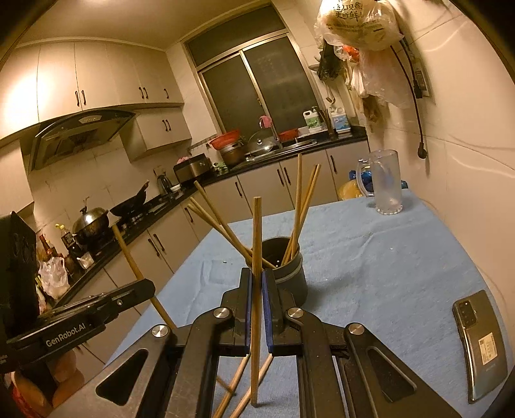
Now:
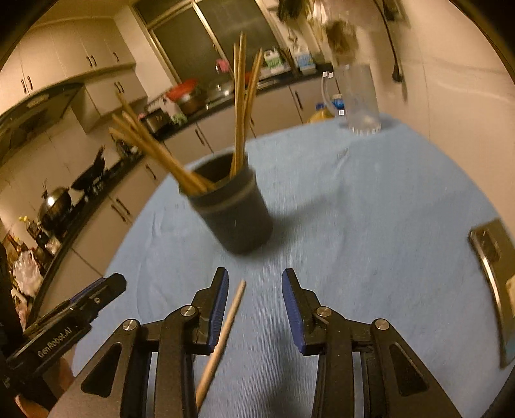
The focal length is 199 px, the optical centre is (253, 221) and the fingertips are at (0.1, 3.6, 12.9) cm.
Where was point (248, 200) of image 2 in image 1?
[295, 277]
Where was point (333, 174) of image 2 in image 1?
[358, 253]
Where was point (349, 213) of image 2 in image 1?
[365, 288]
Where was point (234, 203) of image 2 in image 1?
[287, 278]
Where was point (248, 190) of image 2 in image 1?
[296, 271]
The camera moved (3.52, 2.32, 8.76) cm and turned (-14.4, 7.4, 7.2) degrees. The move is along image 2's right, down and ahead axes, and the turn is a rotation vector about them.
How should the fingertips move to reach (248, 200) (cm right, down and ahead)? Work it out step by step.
Match in image 1: (295, 277)
Lens distortion: too large to triangulate
Depth ≈ 19.9 cm
Right of the camera = (x - centre x) × depth / focal length = (248 - 253) × 19.9 / 199 = -0.5 cm
Down from the camera = (y - centre y) × depth / focal length = (200 - 221) × 19.9 / 199 = -2.1 cm
Offset = (right, down, depth) - fingertips = (-0.5, -2.1, 19.9) - (0.1, 3.6, 12.9) = (-0.6, -5.7, 7.0) cm
Would the fingertips close on that exact spot? no
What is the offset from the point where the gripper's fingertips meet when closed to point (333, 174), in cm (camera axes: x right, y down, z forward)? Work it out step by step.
Match in image 1: (358, 253)
Lens distortion: too large to triangulate
Depth ≈ 28.2 cm
Right of the camera ≈ 12.4 cm
Down from the camera ≈ -7.4 cm
Offset = (right, down, depth) - fingertips = (12.4, -7.4, 28.2) - (0.1, 3.6, 12.9) = (12.3, -11.0, 15.3) cm
Would the fingertips close on that exact spot? no
